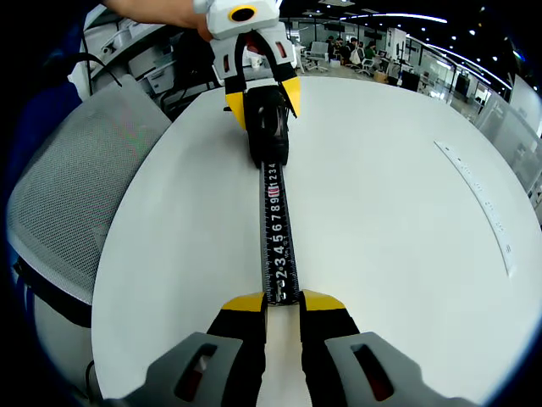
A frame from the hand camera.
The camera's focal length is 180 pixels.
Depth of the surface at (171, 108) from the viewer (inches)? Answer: Its depth is about 36.7 inches.
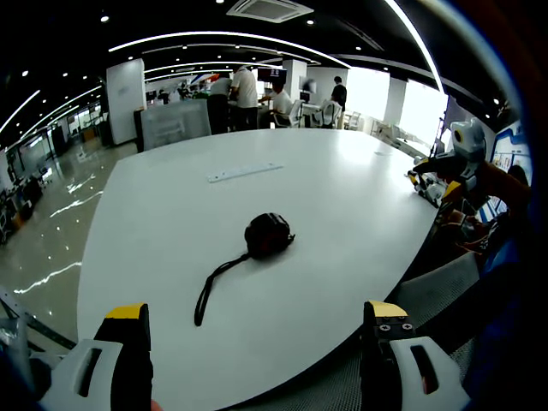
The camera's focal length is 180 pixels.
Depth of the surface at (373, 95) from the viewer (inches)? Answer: Its depth is about 136.3 inches.
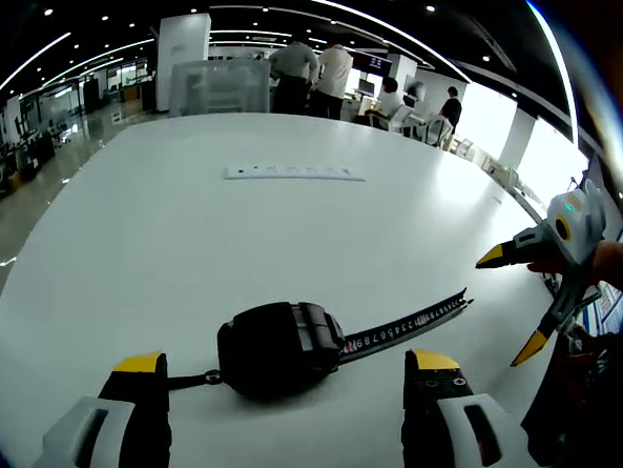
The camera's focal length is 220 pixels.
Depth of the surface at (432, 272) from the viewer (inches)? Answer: Its depth is about 11.3 inches.
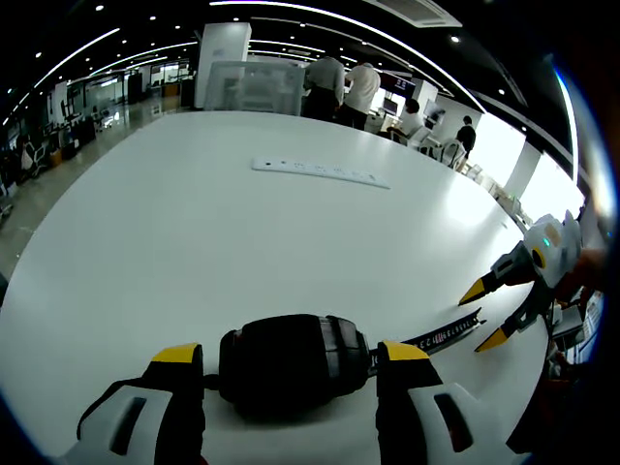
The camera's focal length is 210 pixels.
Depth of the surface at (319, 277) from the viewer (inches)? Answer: Its depth is about 8.0 inches.
